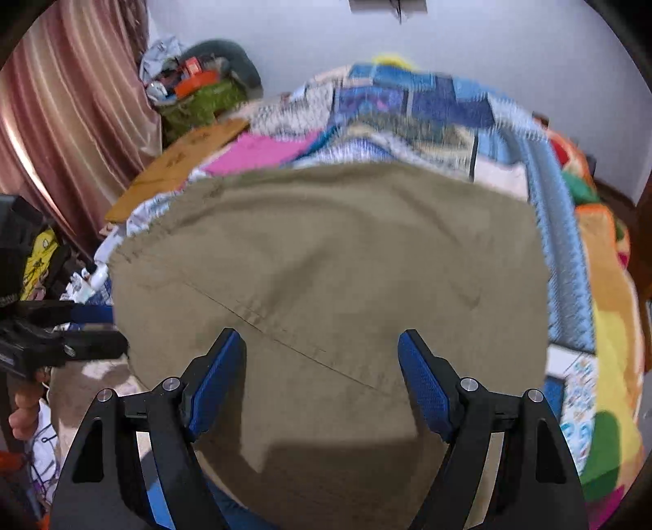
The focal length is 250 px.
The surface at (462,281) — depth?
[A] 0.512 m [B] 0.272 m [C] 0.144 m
C
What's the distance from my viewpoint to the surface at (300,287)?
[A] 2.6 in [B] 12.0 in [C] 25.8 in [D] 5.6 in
D
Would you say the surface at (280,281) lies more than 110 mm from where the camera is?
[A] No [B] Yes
B
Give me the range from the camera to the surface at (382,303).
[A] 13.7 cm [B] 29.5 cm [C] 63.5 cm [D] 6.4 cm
A
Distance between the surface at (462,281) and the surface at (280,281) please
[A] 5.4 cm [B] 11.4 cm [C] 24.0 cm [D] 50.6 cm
B
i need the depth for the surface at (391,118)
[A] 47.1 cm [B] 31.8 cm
B
